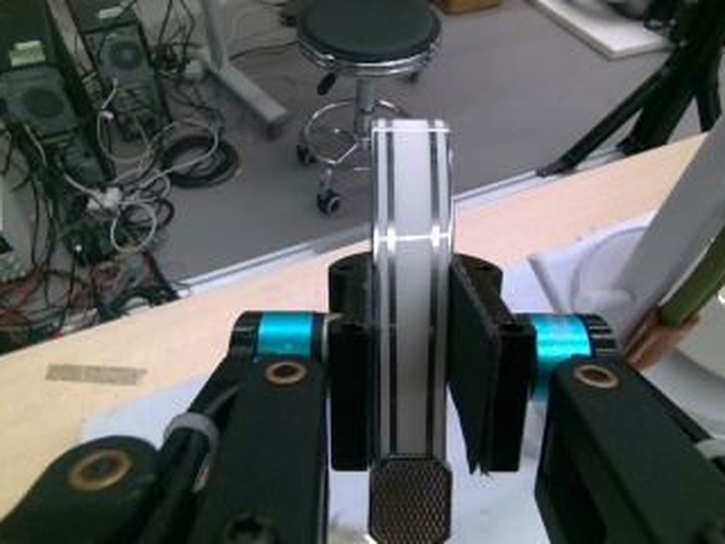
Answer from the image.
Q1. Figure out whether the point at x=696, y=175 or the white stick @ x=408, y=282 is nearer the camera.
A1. the white stick @ x=408, y=282

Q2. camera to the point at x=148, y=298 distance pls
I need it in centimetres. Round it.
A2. 112cm

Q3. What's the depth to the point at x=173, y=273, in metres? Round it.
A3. 1.19m

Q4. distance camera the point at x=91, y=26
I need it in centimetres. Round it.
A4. 126cm

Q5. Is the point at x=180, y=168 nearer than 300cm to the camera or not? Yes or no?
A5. yes

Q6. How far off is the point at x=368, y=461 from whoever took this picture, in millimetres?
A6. 82mm

